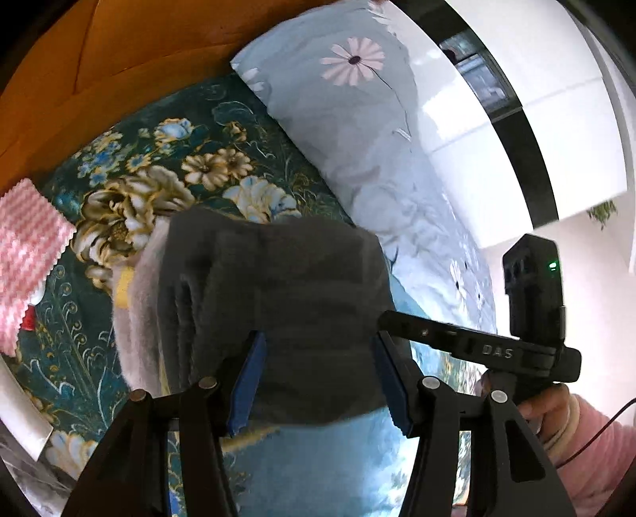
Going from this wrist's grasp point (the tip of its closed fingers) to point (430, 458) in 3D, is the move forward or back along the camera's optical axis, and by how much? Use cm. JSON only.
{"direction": "back", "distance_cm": 8.4}

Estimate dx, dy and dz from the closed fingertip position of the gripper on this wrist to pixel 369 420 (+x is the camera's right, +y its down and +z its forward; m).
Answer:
(0.116, 0.296, 0.336)

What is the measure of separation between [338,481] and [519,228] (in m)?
1.998

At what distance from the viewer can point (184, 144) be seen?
335 mm

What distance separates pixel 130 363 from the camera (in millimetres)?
172

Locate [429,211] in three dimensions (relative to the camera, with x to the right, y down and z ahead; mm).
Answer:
(407, -221, 802)

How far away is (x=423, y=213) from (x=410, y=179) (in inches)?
6.30

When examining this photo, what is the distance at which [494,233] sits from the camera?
5.044ft

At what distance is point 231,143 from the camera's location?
405 mm

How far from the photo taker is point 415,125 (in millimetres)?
561

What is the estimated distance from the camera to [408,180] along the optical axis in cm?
61.3

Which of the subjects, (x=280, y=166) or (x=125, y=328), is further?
(x=280, y=166)

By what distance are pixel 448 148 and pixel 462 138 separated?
0.122 metres

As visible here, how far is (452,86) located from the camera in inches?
35.72

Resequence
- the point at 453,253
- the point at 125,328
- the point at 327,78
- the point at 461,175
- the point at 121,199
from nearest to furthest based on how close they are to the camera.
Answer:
the point at 125,328 → the point at 121,199 → the point at 327,78 → the point at 453,253 → the point at 461,175

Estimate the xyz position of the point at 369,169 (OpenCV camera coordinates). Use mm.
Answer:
(122, -242, 529)

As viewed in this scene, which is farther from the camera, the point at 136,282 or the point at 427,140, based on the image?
the point at 427,140

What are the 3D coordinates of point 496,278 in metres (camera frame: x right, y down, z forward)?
(1.413, 0.051, 1.553)

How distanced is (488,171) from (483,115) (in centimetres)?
38.8

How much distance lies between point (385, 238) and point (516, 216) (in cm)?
153.5

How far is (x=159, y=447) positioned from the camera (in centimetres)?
5.5

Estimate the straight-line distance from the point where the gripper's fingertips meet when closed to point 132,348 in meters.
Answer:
0.182

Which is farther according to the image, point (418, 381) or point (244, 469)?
point (244, 469)

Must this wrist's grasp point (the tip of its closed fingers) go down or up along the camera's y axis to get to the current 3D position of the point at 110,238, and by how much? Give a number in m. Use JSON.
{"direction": "up", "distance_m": 0.081}

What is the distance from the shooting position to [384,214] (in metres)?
0.590

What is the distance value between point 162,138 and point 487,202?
1.832 metres

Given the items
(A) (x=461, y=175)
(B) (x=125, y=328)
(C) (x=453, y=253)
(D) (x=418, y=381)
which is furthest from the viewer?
(A) (x=461, y=175)
